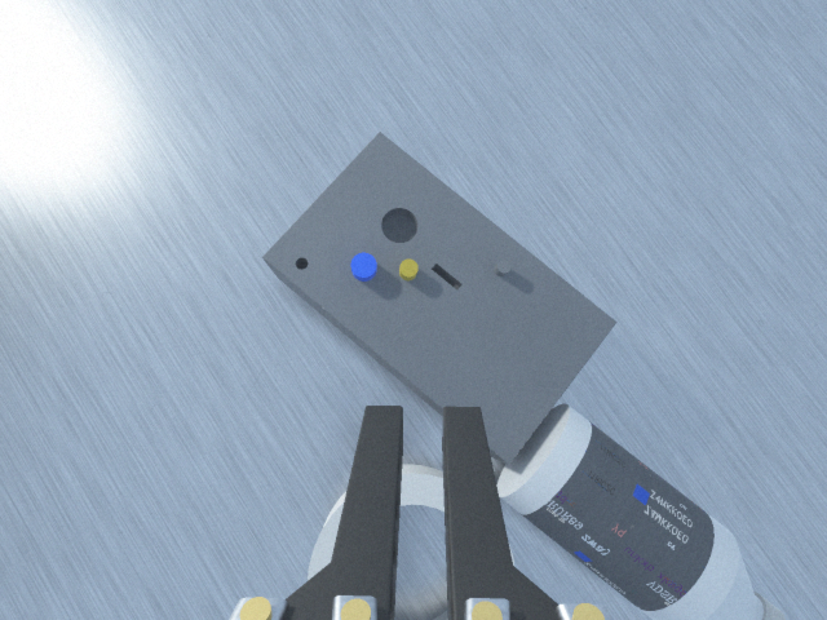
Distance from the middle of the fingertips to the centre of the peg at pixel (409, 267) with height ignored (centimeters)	8.0
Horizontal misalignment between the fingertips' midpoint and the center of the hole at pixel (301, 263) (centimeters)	10.0
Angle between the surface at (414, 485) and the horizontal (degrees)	0
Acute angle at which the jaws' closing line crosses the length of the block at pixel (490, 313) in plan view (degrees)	39
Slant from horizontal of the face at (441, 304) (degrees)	0
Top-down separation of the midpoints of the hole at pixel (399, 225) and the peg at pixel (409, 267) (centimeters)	2.8
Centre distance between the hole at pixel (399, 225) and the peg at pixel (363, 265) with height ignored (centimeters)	3.3
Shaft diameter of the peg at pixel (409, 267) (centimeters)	1.0
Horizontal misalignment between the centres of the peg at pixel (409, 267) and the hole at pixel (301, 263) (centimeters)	6.0
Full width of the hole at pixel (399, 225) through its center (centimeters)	2.1
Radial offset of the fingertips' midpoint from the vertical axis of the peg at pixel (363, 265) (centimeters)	8.3
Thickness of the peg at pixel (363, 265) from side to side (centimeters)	1.4
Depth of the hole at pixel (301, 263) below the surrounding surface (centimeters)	1.2
